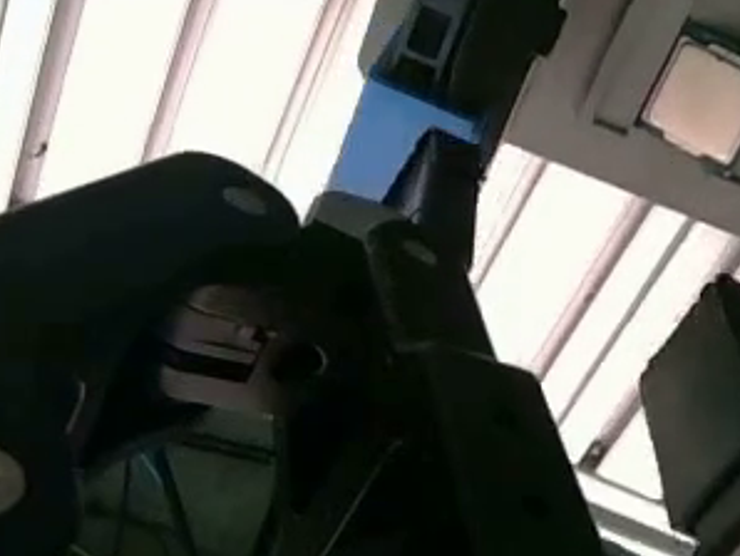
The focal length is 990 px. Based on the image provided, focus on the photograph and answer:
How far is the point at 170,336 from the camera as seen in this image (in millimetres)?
101

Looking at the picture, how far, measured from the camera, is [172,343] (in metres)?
0.101

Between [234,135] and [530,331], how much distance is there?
12.8 cm

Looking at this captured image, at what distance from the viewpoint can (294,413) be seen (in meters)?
0.106

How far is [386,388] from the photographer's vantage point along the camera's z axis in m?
0.097

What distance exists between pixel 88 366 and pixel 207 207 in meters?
0.026

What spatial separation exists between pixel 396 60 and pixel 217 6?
0.180 meters

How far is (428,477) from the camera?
0.271ft

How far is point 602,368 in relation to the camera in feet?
1.223

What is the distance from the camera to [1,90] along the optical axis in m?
0.362

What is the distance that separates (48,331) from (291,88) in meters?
0.267

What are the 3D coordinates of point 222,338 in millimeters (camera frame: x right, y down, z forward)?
(-15, 6, 102)

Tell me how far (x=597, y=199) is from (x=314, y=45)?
0.108 metres

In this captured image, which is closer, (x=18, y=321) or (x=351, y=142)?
(x=18, y=321)

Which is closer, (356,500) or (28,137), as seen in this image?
(356,500)

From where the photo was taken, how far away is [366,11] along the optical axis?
1.061 feet

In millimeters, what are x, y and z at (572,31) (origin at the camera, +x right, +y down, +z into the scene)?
(63, -77, 303)

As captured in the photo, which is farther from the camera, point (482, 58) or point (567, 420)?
point (567, 420)

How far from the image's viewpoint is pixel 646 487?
0.396 metres

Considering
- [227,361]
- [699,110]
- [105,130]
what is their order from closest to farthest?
[227,361]
[699,110]
[105,130]

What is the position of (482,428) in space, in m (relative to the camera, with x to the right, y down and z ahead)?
(0.010, 0.013, 0.085)

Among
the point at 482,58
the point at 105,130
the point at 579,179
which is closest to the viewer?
the point at 482,58

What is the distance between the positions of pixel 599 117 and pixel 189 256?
9.18 inches
